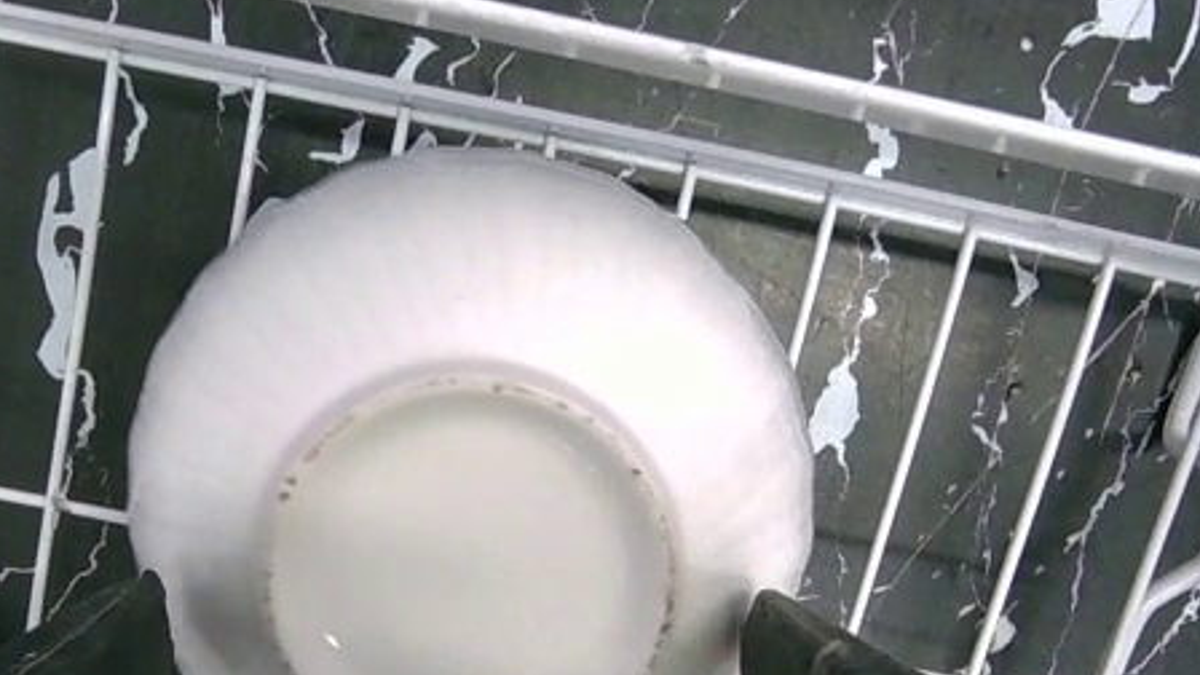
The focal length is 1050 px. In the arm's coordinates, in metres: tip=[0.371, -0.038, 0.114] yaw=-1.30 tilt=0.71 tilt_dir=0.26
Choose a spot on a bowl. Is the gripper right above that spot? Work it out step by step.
Bowl: pixel (459, 606)
Spot straight below the gripper: (450, 612)
Offset right in the picture ≈ 0.002 m
Offset up in the picture ≈ 0.006 m
Picture right, in the arm's axes = (cos(yaw), sin(yaw)) = (cos(-1.30), sin(-1.30)) = (0.267, -0.964)
Picture up, in the arm's axes = (-sin(yaw), cos(yaw)) = (0.964, 0.267)
Move = offset right * picture right + offset up * picture up = 0.002 * (0.267, -0.964) + 0.006 * (0.964, 0.267) = (0.006, 0.000) m
Target = tip + move = (0.371, -0.038) + (0.006, 0.000) = (0.377, -0.038) m
Distance to move = sqrt(0.006^2 + 0.000^2) = 0.006 m
Lined up (within 0.02 m)? 0.006 < 0.02, so yes
